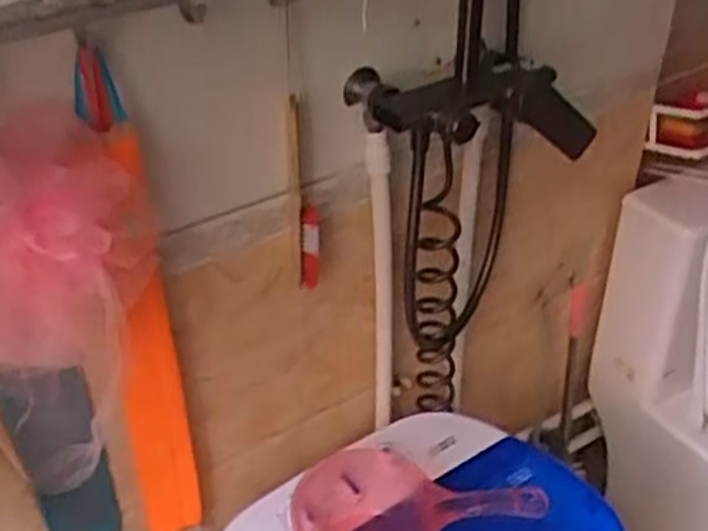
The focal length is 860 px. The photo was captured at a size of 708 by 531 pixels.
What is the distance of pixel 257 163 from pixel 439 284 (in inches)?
10.60

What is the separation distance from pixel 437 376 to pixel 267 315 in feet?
0.92

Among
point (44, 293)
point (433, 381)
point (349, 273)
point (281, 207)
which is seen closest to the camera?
point (44, 293)

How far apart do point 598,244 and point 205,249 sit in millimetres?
684

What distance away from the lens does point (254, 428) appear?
1.01 meters

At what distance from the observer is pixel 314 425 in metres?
1.07

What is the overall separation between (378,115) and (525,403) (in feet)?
2.34

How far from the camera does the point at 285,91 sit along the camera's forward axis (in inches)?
28.40

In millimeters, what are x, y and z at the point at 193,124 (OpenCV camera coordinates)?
(-132, -116, 704)

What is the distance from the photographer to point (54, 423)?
638mm

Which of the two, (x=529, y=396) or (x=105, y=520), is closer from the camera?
(x=105, y=520)

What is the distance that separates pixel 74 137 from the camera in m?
0.68

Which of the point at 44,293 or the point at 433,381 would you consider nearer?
the point at 44,293

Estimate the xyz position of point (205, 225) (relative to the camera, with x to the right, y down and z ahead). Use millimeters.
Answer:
(-138, -37, 789)

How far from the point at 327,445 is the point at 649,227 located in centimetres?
53.7

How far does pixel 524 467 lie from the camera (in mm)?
1045

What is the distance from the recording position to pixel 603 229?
127.3 centimetres

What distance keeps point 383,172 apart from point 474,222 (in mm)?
176

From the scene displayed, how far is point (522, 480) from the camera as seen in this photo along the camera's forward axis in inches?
40.41

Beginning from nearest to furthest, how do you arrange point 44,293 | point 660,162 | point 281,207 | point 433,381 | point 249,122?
1. point 44,293
2. point 249,122
3. point 281,207
4. point 433,381
5. point 660,162

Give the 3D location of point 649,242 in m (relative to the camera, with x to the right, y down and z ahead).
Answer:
(0.413, -0.033, 1.226)

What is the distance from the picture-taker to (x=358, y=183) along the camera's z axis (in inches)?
36.62

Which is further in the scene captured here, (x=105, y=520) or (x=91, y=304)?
(x=105, y=520)
